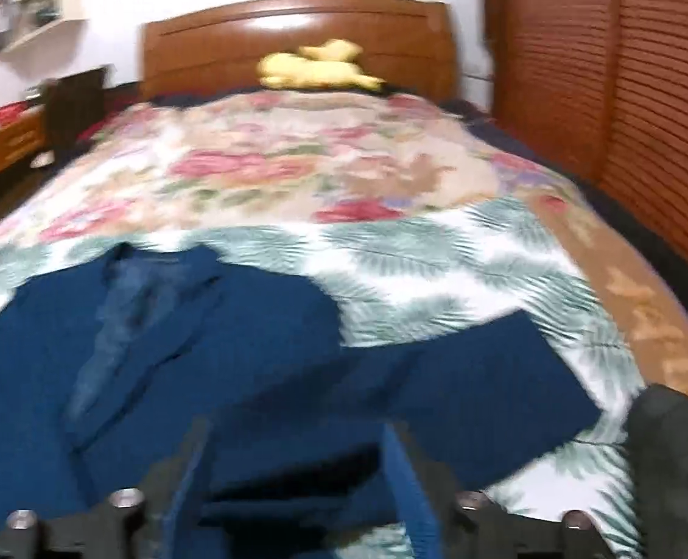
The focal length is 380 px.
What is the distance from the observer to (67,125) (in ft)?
3.313

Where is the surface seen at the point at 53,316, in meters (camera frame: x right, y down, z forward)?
(-0.338, 0.033, 0.342)

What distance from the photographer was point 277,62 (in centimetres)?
133.2

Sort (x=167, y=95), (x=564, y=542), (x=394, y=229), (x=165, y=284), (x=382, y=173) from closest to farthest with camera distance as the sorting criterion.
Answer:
(x=564, y=542), (x=165, y=284), (x=394, y=229), (x=382, y=173), (x=167, y=95)

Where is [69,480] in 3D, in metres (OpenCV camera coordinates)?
(-0.199, 0.142, 0.190)

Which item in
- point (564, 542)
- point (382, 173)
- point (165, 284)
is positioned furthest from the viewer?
point (382, 173)

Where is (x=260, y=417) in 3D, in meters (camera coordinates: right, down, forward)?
(-0.055, 0.092, 0.234)

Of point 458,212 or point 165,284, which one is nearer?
point 165,284

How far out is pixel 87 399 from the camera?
0.260m

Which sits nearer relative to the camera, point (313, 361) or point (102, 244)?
point (313, 361)

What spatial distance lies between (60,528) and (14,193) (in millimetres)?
1711

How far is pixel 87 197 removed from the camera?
71.0cm

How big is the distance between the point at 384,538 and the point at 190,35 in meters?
1.937

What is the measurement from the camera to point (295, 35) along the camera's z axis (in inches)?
55.55

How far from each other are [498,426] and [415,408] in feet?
0.200

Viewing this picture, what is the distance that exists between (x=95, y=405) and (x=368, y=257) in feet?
1.094

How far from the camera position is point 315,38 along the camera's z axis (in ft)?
4.649

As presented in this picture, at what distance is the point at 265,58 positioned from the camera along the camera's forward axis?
56.87 inches

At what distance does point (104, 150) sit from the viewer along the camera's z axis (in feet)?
3.494

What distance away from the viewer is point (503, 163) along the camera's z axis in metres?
0.631

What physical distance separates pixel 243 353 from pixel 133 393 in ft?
0.335

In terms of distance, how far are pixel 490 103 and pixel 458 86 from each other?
1.118ft

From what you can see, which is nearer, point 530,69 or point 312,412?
point 312,412
